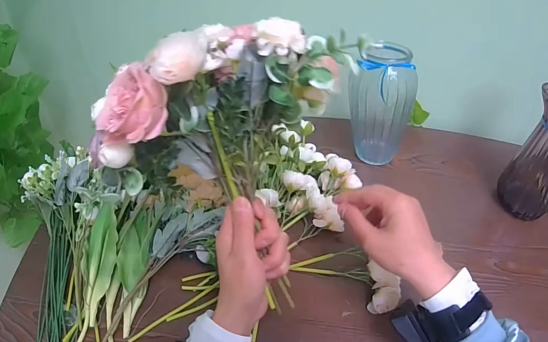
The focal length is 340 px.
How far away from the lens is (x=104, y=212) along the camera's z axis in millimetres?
446

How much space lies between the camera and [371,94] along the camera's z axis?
0.451 metres

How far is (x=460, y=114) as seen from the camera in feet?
2.004

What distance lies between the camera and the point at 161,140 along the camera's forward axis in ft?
0.870

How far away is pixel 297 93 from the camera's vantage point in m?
0.289

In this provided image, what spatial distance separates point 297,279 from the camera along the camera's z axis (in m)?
0.413

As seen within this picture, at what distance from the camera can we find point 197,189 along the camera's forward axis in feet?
1.423

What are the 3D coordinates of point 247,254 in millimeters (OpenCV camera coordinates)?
(-24, 72, 290)

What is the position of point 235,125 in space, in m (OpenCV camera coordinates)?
(-0.035, -0.041, 0.301)

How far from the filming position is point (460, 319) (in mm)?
248

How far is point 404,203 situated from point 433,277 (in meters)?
0.074

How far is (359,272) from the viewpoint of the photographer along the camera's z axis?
0.405 meters

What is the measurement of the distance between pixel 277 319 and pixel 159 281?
171 millimetres

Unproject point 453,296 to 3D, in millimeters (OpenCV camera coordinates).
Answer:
(160, 108, 257)
